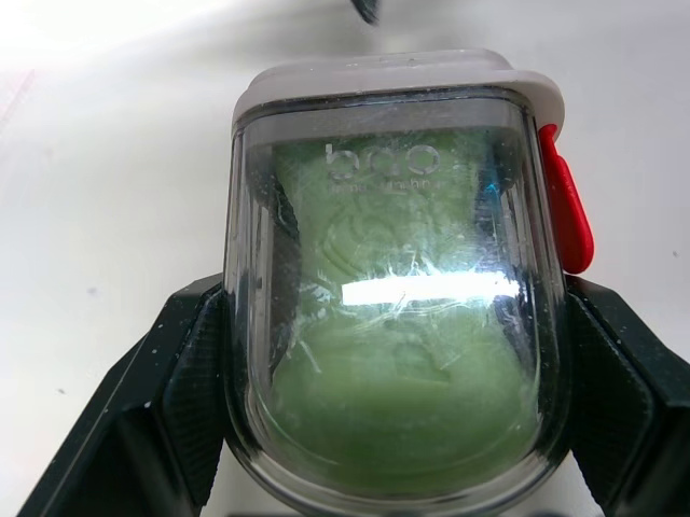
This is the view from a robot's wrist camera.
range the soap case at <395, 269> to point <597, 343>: 1.4 inches.
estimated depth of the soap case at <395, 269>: 2.9 inches.
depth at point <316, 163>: 3.1 inches.
